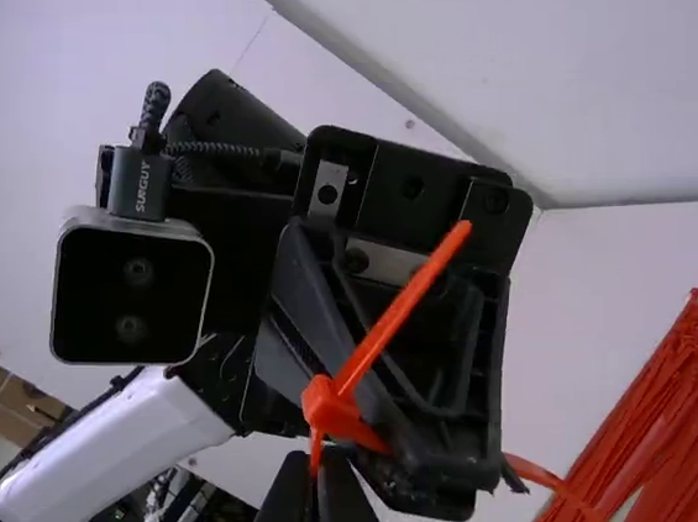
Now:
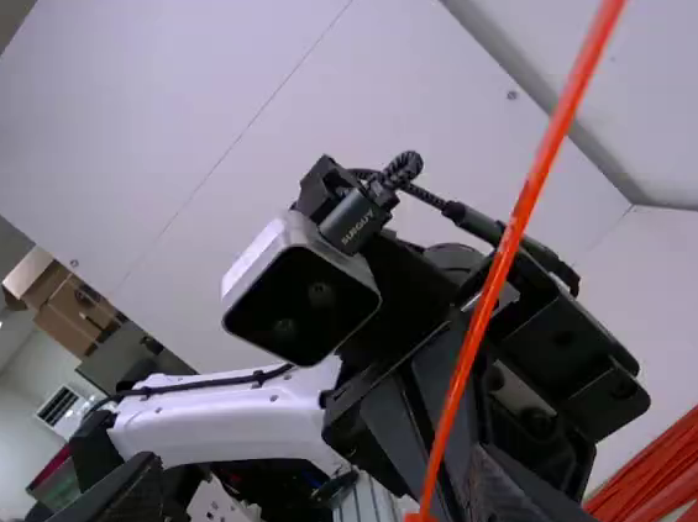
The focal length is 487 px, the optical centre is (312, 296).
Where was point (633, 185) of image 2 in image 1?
[539, 192]
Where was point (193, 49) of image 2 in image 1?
[92, 122]
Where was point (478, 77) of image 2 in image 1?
[375, 112]
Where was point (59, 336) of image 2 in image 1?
[11, 434]
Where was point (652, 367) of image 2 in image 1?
[585, 361]
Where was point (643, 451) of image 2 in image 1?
[589, 447]
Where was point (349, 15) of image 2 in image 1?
[241, 71]
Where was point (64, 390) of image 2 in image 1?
hidden
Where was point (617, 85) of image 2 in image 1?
[499, 102]
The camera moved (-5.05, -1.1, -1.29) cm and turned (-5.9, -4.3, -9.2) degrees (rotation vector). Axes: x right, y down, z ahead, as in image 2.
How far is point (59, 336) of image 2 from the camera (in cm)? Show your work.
Same point in image 1: (11, 434)
Lens distortion: small
Corrected for the turn = (11, 434) rotated by (5.9, 4.3, 9.2) degrees = (51, 333)
Parallax in x = 51 − 59 = -8 px, too small to triangulate
Depth ≈ 271.7 cm
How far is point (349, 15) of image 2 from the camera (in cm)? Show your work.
Same point in image 1: (241, 71)
Lens distortion: small
Corrected for the turn = (241, 71) rotated by (5.9, 4.3, 9.2) degrees = (318, 2)
Parallax in x = 318 − 349 = -31 px
Pixels from centre = 318 − 312 = 6 px
Depth = (focal length × move right − pixels from centre × move ahead) ÷ parallax = (487 × (-5.05) − 6 × (-1.29)) ÷ (-31) = (-2459.35 − (-7.74)) ÷ (-31) = -2451.61 ÷ (-31) = 79.1 cm
